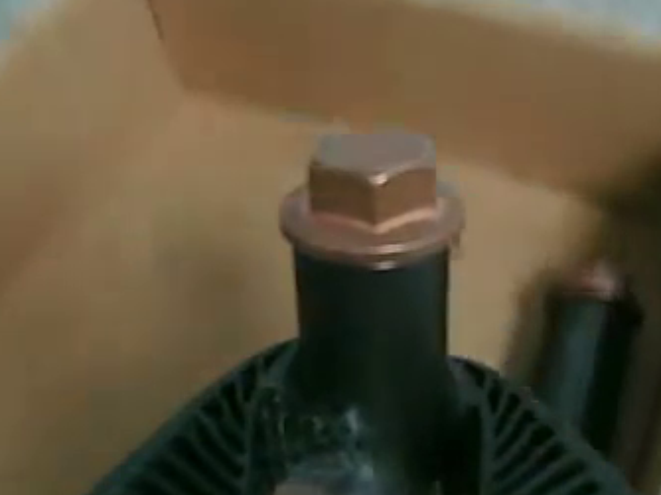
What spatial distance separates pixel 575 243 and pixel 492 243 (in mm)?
19

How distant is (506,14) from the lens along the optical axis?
0.601 feet

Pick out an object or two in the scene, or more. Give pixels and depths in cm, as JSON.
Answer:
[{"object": "cardboard box", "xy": [72, 237], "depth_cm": 22.7}]

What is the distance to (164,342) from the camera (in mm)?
205

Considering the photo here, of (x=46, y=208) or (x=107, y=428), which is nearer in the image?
(x=107, y=428)

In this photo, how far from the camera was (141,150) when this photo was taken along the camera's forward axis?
24.2 centimetres

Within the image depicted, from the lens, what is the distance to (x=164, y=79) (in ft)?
0.804

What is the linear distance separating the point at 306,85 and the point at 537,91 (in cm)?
6.5

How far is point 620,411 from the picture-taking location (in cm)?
17.3

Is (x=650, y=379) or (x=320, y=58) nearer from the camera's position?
(x=650, y=379)

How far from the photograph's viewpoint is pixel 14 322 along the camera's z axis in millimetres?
214

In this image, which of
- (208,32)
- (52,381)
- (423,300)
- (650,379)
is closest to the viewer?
(423,300)

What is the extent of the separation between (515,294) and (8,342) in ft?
0.375

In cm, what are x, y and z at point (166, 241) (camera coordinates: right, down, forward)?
(-4.0, -0.2, 22.3)

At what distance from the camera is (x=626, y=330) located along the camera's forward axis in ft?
0.573

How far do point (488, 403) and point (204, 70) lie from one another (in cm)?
16.0

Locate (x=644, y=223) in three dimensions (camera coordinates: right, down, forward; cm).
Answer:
(7.4, -0.5, 20.5)

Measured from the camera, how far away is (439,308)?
0.101m
